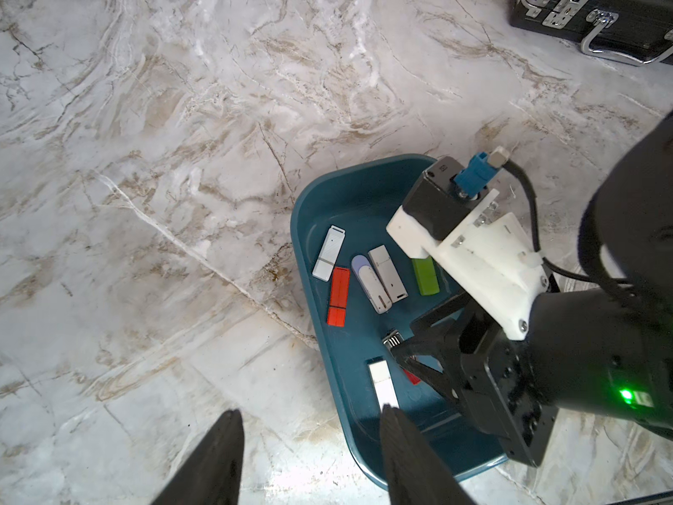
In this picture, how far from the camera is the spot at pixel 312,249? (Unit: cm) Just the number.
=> 30
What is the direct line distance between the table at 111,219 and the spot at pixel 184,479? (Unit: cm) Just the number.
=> 30
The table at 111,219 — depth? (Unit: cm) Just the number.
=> 27
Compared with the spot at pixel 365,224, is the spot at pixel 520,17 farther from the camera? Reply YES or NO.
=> YES
